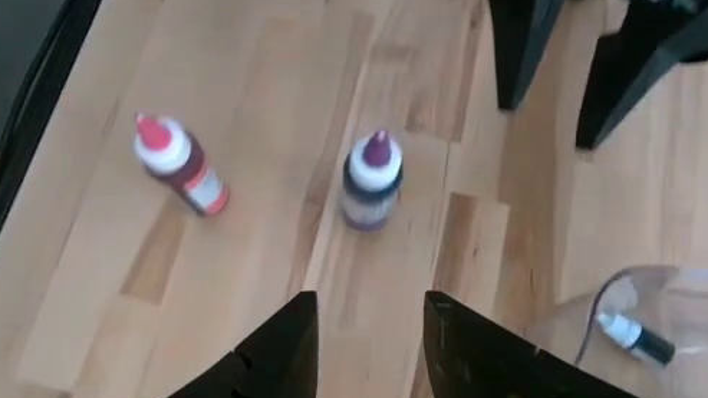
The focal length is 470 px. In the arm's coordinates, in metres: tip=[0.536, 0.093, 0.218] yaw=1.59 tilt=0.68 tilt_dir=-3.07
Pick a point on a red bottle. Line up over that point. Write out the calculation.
Red bottle: pixel (168, 150)
Spot straight below the gripper: (359, 358)
Offset right in the image ≈ -0.104 m
Offset up in the image ≈ 0.103 m
Image right, in the arm's axes = (cos(yaw), sin(yaw)) = (cos(1.59), sin(1.59)) = (-0.019, 1.000)
Image up, in the arm's axes = (-sin(yaw), cos(yaw)) = (-1.000, -0.019)
Move = offset right × image right + offset up × image up = -0.104 × (-0.019, 1.000) + 0.103 × (-1.000, -0.019) = (-0.101, -0.106) m
Goal = tip + move = (0.536, 0.093) + (-0.101, -0.106) = (0.435, -0.013) m
Distance to move = √((-0.101)² + (-0.106)²) = 0.146 m
Lined up to begin with (within 0.02 m)? 0.146 ≥ 0.02, so no
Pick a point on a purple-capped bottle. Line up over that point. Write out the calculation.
Purple-capped bottle: pixel (372, 170)
Spot straight below the gripper: (359, 358)
Offset right in the image ≈ 0.006 m
Offset up in the image ≈ 0.091 m
Image right, in the arm's axes = (cos(yaw), sin(yaw)) = (cos(1.59), sin(1.59)) = (-0.019, 1.000)
Image up, in the arm's axes = (-sin(yaw), cos(yaw)) = (-1.000, -0.019)
Move = offset right × image right + offset up × image up = 0.006 × (-0.019, 1.000) + 0.091 × (-1.000, -0.019) = (-0.091, 0.004) m
Goal = tip + move = (0.536, 0.093) + (-0.091, 0.004) = (0.445, 0.097) m
Distance to move = √((-0.091)² + 0.004²) = 0.091 m
Lined up to begin with (within 0.02 m)? 0.091 ≥ 0.02, so no
